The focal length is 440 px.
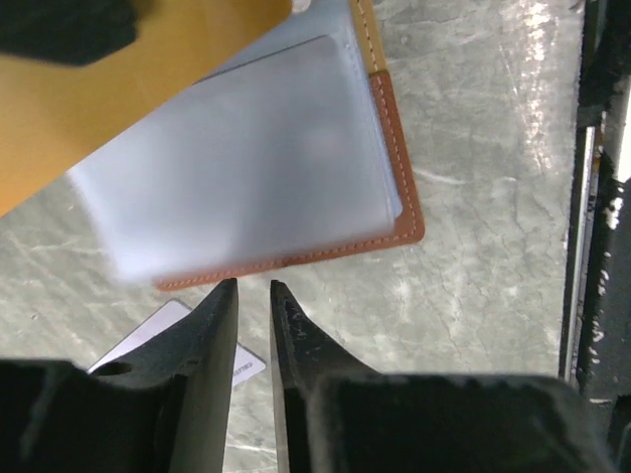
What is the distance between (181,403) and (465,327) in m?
0.137

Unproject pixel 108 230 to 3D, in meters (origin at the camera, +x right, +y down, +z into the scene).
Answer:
(-0.072, -0.002, 0.144)

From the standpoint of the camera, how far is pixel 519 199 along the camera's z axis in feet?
0.461

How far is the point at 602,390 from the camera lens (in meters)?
0.187

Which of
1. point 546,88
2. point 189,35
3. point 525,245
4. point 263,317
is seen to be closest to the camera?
point 189,35

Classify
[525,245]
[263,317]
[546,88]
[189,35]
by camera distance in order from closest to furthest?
[189,35] → [546,88] → [525,245] → [263,317]

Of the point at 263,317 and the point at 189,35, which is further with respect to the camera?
the point at 263,317

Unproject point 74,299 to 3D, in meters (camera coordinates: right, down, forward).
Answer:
(-0.106, 0.028, 0.182)

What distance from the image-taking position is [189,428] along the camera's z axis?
68 mm

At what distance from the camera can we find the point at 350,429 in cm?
3.1

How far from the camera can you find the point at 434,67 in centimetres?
11.9

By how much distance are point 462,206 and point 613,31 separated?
5.7cm

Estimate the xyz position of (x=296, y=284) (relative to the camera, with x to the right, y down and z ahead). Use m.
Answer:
(-0.008, 0.018, 0.167)

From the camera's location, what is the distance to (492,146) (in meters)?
0.131

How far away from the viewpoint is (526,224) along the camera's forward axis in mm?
146

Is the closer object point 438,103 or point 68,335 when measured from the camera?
point 438,103

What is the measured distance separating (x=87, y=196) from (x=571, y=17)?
0.475 ft

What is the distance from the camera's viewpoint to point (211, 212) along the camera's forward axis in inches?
5.44

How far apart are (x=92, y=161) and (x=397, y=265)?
0.108 meters

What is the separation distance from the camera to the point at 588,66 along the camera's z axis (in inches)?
4.62

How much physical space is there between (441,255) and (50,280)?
0.159 meters

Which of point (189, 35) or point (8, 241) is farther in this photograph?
point (8, 241)

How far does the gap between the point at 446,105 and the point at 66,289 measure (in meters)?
0.165
